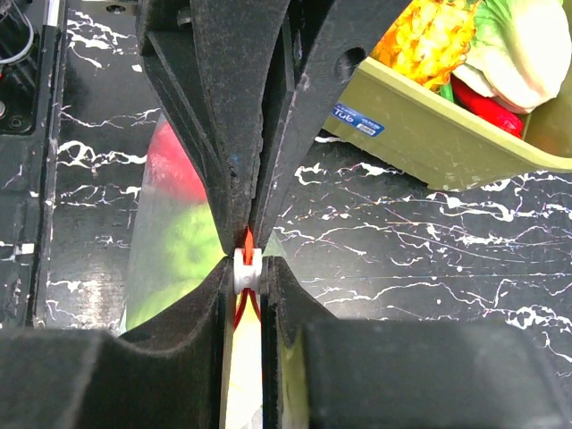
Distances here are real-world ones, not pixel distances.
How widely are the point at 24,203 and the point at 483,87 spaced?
49.1 centimetres

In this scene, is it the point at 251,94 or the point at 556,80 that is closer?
the point at 251,94

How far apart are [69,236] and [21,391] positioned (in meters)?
0.391

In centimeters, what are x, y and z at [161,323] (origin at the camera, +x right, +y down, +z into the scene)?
(-2.7, 2.4, 8.3)

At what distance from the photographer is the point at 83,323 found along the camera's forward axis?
0.357 metres

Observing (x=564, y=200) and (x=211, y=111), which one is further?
(x=564, y=200)

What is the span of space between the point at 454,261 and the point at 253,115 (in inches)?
16.68

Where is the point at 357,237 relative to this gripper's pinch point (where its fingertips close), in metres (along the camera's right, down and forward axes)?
(0.094, 0.007, 0.291)

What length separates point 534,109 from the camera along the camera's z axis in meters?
0.447

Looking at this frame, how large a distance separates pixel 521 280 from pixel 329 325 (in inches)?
20.89

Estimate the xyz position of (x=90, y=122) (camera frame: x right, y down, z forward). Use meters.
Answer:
(-0.205, -0.096, 0.397)

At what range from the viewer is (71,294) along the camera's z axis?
1.181ft

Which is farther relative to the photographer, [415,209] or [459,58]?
[415,209]

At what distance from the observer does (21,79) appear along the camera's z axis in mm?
383

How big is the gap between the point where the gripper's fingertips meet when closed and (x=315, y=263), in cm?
27.9

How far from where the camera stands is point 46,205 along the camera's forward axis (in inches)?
14.62

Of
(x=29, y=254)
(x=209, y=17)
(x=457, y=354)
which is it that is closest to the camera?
(x=457, y=354)

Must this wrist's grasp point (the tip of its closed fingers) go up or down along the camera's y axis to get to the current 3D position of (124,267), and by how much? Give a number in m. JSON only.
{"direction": "down", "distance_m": 0.034}

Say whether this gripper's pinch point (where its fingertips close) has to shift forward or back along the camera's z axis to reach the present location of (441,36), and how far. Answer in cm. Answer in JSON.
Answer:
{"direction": "forward", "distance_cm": 19.8}

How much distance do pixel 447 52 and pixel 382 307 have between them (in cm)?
26.3

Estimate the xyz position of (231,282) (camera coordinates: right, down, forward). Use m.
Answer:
(-0.017, 0.021, 0.119)

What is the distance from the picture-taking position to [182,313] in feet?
0.292

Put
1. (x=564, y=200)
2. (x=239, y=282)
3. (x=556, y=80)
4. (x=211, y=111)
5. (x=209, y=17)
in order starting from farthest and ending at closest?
(x=564, y=200) > (x=556, y=80) > (x=239, y=282) > (x=211, y=111) > (x=209, y=17)

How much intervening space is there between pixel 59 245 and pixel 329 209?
0.920 ft

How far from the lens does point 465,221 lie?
0.477 meters

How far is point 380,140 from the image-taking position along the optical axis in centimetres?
39.7

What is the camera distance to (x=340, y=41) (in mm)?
91
